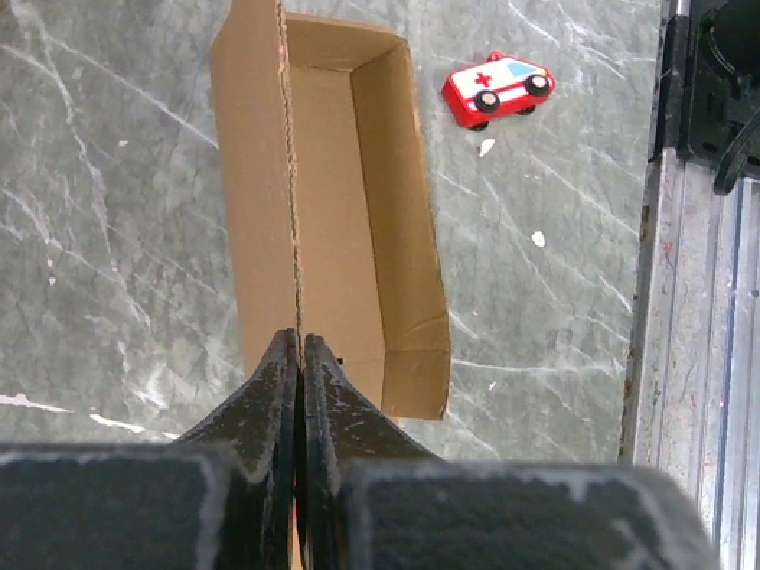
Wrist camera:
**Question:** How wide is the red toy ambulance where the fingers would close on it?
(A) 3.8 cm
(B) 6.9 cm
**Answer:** A

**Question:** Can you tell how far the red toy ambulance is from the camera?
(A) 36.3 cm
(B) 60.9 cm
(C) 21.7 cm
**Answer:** A

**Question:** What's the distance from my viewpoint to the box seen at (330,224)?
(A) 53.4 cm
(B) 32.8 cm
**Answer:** B

